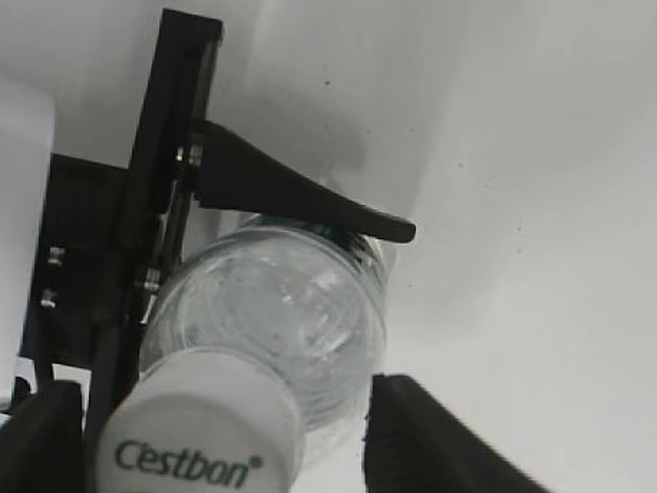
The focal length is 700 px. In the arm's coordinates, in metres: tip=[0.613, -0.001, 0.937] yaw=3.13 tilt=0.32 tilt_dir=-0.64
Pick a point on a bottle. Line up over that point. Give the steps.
Bottle: pixel (266, 337)
Going straight down, the gripper lands at: (226, 429)
Offset right in the image ≈ 0.001 m
Offset up in the image ≈ 0.007 m
Image right, in the arm's axes = (cos(yaw), sin(yaw)) = (cos(3.13), sin(3.13)) = (-1.000, 0.012)
Image up, in the arm's axes = (-sin(yaw), cos(yaw)) = (-0.012, -1.000)
Move = offset right × image right + offset up × image up = 0.001 × (-1.000, 0.012) + 0.007 × (-0.012, -1.000) = (-0.001, -0.007) m
New position = tip + move = (0.613, -0.001) + (-0.001, -0.007) = (0.612, -0.008) m
Distance to move = √((-0.001)² + (-0.007)²) = 0.007 m
Lined up already (within 0.02 m)? 0.007 < 0.02, so yes
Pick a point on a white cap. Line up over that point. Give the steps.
White cap: pixel (198, 457)
Going straight down, the gripper lands at: (226, 429)
Offset right in the image ≈ 0.002 m
Offset up in the image ≈ 0.007 m (measured parallel to the ground, though from here the point appears below the landing spot)
Image right, in the arm's axes = (cos(yaw), sin(yaw)) = (cos(3.13), sin(3.13)) = (-1.000, 0.012)
Image up, in the arm's axes = (-sin(yaw), cos(yaw)) = (-0.012, -1.000)
Move = offset right × image right + offset up × image up = 0.002 × (-1.000, 0.012) + 0.007 × (-0.012, -1.000) = (-0.002, -0.007) m
New position = tip + move = (0.613, -0.001) + (-0.002, -0.007) = (0.611, -0.008) m
Distance to move = √((-0.002)² + (-0.007)²) = 0.007 m
Lined up already (within 0.02 m)? 0.007 < 0.02, so yes
